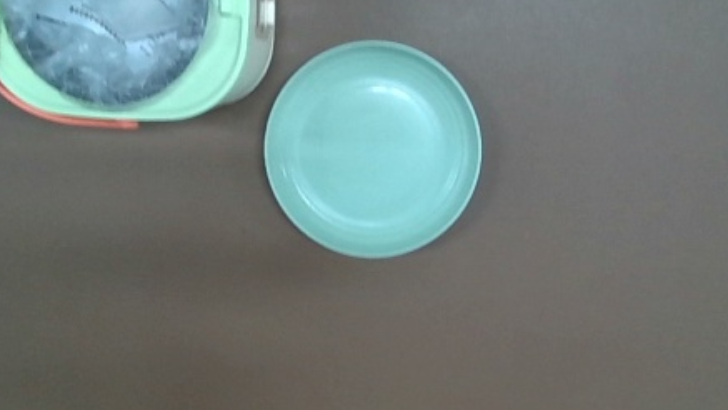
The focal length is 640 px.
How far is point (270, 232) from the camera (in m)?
0.630
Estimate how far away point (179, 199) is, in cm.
62.7
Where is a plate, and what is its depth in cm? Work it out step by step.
Position in the image: (372, 147)
Opposite edges: (265, 149), (480, 149)
Size in the image = 480 − 265 = 215 px
Actual size ≈ 19.8 cm
Depth = focal length × actual size ÷ size in the image = 640 × 19.8 ÷ 215 = 58.9 cm
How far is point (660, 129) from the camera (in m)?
0.593
